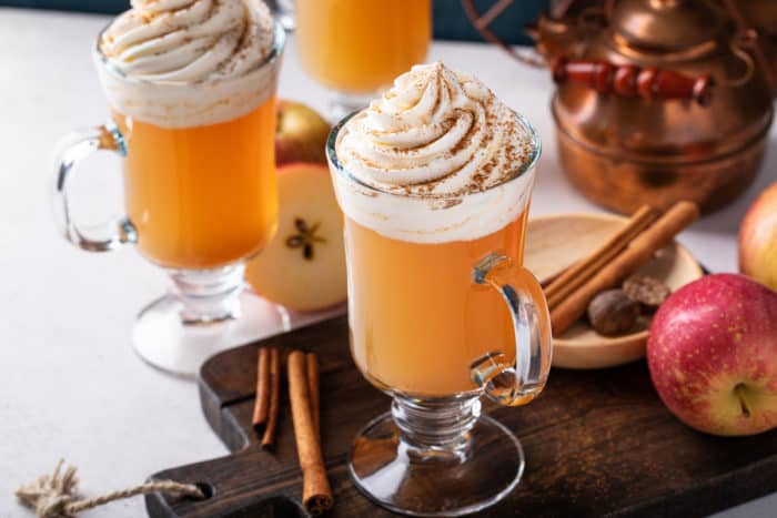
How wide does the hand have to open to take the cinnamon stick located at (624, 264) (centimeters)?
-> 1.0 centimeters
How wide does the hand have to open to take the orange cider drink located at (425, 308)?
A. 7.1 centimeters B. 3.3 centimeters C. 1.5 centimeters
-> A
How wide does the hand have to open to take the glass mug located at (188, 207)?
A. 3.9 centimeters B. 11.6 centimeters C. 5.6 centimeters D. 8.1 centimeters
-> B
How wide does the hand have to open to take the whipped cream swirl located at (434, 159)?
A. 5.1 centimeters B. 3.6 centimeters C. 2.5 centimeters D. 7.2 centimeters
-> D
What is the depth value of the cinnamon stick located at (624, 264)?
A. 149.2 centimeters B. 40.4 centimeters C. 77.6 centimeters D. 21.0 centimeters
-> C
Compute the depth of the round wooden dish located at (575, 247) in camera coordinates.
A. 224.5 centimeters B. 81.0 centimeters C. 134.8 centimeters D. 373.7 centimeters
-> B
